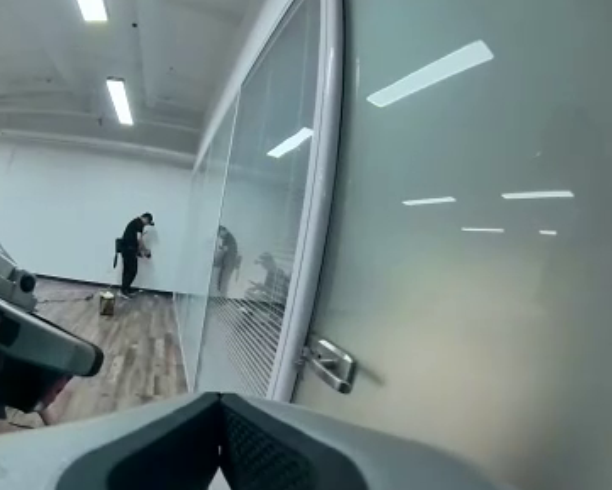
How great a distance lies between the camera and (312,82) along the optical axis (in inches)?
31.69

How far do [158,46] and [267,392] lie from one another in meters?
3.928

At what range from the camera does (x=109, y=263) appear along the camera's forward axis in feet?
12.132

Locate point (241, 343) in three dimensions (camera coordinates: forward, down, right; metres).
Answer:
(1.015, 0.418, -0.257)

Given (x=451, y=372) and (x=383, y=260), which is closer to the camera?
(x=451, y=372)

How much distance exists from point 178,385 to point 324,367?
6.202 ft

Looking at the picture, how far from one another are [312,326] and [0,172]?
606.4 cm

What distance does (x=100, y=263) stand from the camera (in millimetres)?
3616

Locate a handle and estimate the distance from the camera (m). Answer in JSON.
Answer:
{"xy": [331, 367], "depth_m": 0.534}

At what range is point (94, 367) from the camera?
131 mm

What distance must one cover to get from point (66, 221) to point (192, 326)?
142.96 inches

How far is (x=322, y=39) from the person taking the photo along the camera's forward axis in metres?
0.715

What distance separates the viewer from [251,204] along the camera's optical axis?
46.08 inches

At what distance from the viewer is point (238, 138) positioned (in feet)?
5.186

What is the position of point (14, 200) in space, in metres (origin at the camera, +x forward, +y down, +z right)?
(2.718, -0.981, -5.159)

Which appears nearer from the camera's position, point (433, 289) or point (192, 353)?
point (433, 289)

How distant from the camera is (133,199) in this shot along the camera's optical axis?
3925 mm

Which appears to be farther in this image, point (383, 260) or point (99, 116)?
point (99, 116)
